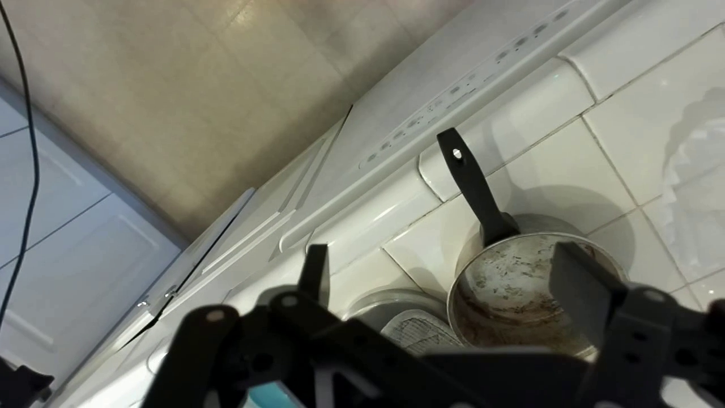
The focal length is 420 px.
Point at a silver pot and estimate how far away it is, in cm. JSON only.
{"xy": [504, 309], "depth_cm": 45.3}
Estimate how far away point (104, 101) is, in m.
1.398
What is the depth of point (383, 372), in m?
0.081
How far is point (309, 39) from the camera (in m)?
1.235
